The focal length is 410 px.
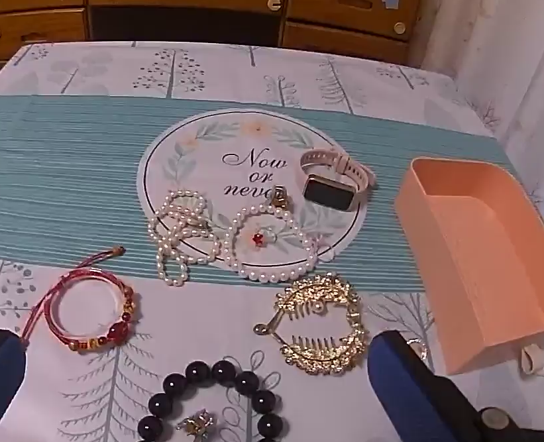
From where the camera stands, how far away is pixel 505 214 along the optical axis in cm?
36.6

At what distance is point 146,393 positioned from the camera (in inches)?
8.86

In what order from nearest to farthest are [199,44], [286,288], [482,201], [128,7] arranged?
[286,288] → [482,201] → [199,44] → [128,7]

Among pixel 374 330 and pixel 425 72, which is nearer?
pixel 374 330

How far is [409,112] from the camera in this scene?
0.48 meters

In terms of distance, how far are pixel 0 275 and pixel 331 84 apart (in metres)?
0.43

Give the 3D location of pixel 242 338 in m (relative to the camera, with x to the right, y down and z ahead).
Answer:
(-0.018, 0.078, 0.261)

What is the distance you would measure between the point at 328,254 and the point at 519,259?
0.20 meters

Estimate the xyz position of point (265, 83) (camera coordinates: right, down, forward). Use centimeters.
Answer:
(-0.5, -16.6, 47.5)

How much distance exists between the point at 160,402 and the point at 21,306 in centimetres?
12.3

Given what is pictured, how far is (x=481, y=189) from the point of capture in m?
0.38

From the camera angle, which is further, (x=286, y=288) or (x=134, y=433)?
(x=286, y=288)

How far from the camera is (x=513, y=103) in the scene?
0.62 metres

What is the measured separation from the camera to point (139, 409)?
21.7 cm

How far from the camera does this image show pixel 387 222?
35.3 cm

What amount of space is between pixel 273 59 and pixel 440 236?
1.140 feet

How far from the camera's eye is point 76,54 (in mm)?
475

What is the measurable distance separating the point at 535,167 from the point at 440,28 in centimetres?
43.6

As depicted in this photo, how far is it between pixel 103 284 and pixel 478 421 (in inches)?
10.08

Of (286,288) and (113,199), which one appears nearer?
(286,288)

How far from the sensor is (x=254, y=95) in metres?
0.45

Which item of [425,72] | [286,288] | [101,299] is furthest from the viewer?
[425,72]

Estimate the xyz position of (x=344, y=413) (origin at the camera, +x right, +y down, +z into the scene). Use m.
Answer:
(0.051, 0.122, 0.237)
